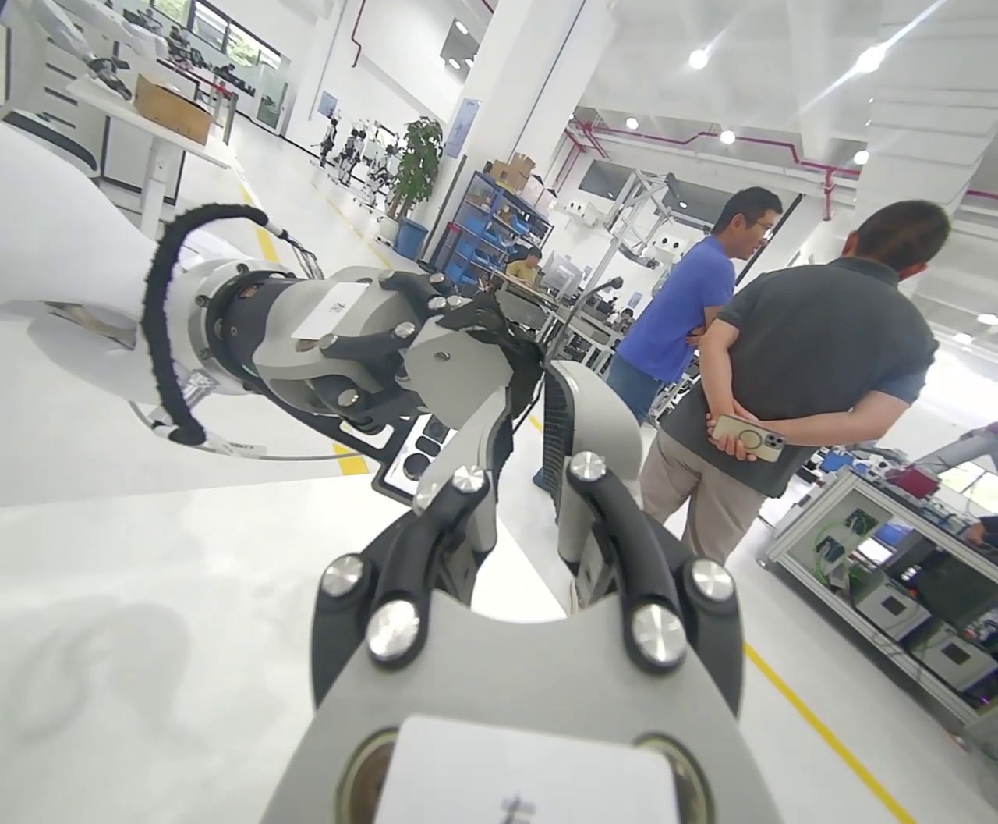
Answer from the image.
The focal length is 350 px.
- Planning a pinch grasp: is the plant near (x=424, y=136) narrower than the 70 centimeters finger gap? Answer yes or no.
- yes
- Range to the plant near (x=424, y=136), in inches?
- 190.8 inches
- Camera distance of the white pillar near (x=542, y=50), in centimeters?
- 447.8 centimeters
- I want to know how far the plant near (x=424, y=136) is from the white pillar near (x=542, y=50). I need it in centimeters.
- 187.0 centimeters
